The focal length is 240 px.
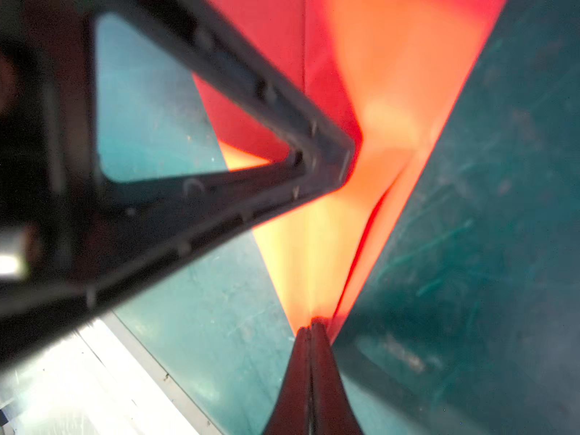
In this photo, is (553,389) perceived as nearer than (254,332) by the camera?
Yes

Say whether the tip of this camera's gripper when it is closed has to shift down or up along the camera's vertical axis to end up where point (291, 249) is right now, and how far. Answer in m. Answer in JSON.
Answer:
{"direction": "up", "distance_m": 0.034}

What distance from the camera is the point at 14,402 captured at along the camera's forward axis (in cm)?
42.4

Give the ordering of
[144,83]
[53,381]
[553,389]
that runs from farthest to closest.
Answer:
1. [53,381]
2. [144,83]
3. [553,389]

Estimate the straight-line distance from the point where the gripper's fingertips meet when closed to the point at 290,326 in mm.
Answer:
8

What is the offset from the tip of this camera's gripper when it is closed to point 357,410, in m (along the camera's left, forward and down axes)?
(-0.022, 0.002, 0.027)

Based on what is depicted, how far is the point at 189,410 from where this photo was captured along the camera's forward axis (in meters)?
0.169

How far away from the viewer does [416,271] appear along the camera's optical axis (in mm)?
74

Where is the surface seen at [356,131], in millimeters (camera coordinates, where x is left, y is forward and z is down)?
(-20, 71, -25)

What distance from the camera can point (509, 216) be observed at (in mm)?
58

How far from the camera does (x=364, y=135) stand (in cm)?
7.0

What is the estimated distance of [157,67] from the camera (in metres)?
0.105

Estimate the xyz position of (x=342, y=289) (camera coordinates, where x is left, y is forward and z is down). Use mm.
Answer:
(-19, 86, 23)

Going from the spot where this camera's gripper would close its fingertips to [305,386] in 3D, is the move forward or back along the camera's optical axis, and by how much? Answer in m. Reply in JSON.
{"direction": "back", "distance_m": 0.029}

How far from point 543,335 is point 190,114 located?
136 millimetres

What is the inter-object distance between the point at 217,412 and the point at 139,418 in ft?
0.335

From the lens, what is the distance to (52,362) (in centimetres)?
27.8

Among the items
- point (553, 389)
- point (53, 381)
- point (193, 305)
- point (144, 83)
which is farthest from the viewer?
point (53, 381)

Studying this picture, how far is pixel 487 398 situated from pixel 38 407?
20.01 inches

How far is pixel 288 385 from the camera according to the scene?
0.227 feet

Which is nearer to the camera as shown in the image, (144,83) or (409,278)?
(409,278)

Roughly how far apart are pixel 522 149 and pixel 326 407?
0.075 metres

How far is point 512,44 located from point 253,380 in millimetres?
153

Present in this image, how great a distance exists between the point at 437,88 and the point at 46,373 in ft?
1.425

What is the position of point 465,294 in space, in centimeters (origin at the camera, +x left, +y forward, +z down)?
(-5.1, 6.9, 2.1)

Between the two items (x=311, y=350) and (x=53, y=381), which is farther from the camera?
(x=53, y=381)

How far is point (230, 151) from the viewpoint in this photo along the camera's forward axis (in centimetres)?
9.8
